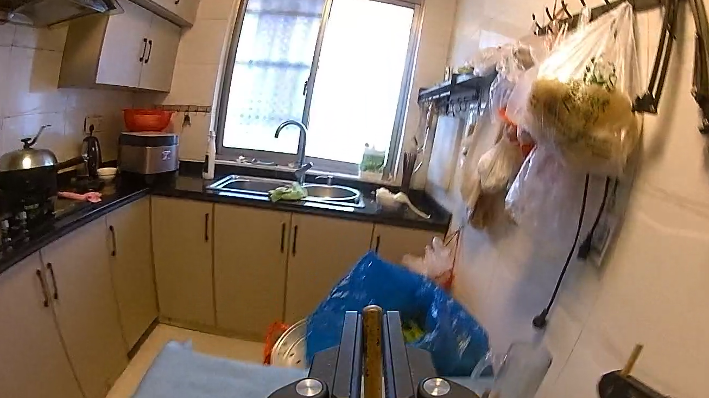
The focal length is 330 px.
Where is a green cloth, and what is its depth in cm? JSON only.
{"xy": [291, 193], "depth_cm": 144.9}
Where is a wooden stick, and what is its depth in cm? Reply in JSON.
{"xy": [373, 315], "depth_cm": 11.5}
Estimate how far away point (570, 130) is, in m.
0.481
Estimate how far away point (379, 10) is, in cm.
173.9
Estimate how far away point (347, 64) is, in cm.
183.0
